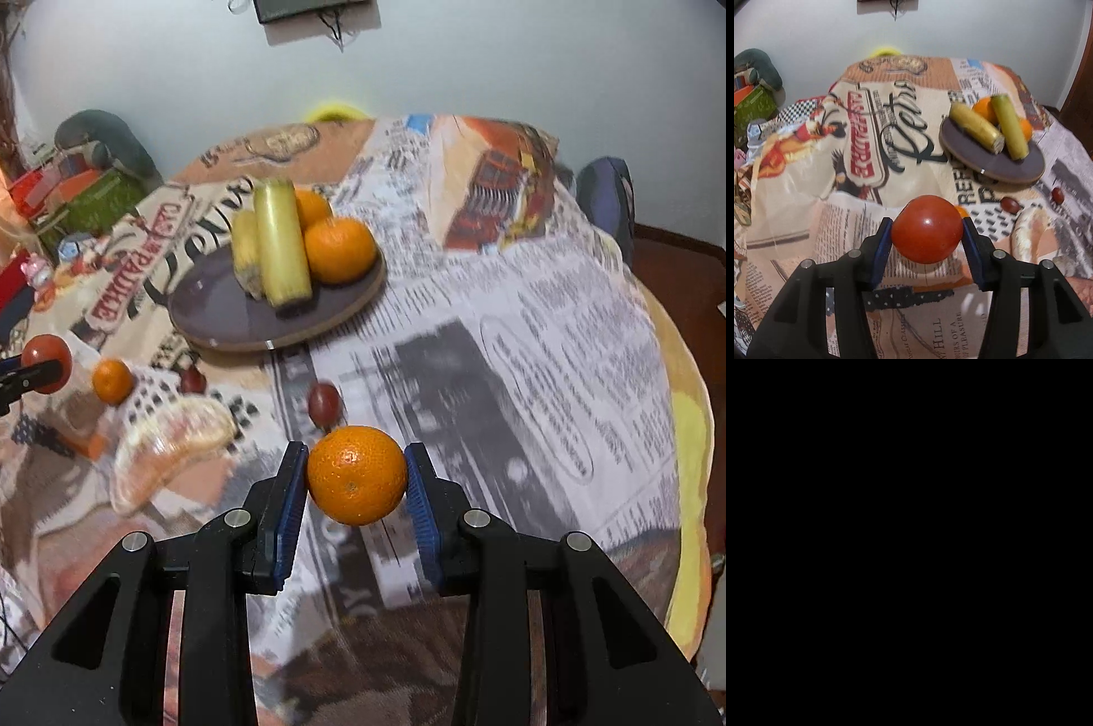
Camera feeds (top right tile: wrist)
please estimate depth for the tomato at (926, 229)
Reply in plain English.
Looks like 9.5 cm.
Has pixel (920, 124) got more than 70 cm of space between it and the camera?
no
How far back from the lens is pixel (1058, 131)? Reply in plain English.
It's 31.5 cm away.
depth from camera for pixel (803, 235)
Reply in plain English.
That's 18.6 cm.
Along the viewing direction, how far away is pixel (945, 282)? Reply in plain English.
Roughly 14.7 cm from the viewpoint.
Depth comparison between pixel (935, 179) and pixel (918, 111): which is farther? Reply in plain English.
The more distant is pixel (918, 111).
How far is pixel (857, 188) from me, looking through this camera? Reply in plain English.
It's about 20.6 cm away.
